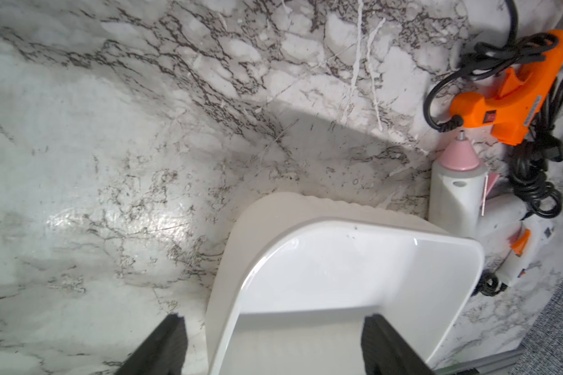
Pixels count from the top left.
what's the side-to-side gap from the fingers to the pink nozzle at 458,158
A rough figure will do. right: 7 inches
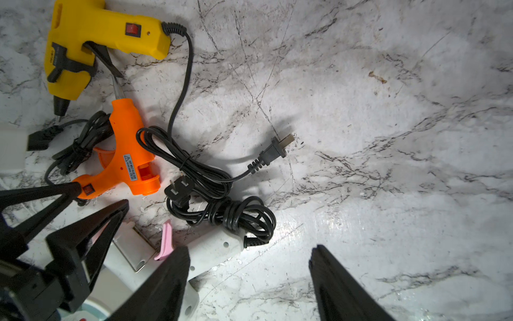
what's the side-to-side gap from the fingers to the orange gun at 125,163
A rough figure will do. left: 5 inches
